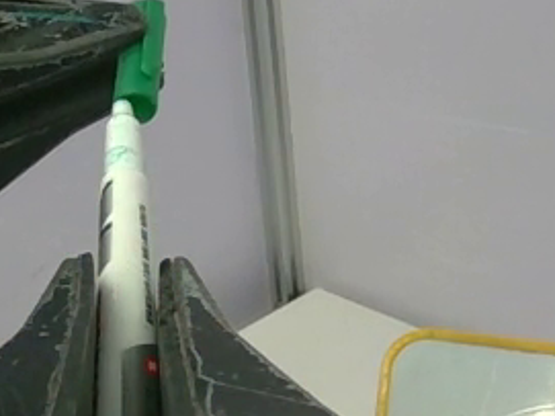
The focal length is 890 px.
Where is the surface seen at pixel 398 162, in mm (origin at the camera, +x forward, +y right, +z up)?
(917, 117, 46)

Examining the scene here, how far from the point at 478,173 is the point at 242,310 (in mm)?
338

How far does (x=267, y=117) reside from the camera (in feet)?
3.265

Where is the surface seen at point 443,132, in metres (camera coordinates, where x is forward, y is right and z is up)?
(0.865, 0.152, 0.072)

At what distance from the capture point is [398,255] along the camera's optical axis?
37.88 inches

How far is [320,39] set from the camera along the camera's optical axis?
92.9cm

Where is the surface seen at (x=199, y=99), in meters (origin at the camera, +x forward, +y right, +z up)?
(0.934, -0.085, 0.115)

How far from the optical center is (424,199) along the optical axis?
2.985ft

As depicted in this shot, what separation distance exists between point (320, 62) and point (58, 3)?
28.46 inches

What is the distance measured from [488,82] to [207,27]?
0.286 meters

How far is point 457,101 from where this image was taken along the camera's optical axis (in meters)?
0.845

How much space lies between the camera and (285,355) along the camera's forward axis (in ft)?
3.050

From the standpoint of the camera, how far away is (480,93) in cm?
82.6

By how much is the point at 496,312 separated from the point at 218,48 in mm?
384

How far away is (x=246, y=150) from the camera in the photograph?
1002 millimetres

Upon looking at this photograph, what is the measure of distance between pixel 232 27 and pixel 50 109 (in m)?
0.734

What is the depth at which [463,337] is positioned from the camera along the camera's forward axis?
1.659 ft
